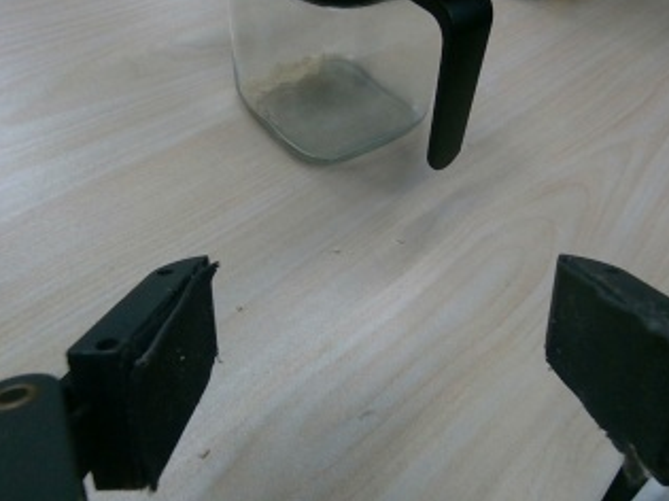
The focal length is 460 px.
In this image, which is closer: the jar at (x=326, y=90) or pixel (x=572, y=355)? pixel (x=572, y=355)
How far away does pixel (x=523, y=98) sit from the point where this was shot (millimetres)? 235 millimetres
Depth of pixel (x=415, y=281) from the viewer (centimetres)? 16.1 centimetres
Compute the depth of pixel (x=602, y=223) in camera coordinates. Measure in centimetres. 18.6 centimetres
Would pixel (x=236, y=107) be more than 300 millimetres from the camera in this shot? no
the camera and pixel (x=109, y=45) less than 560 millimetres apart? yes
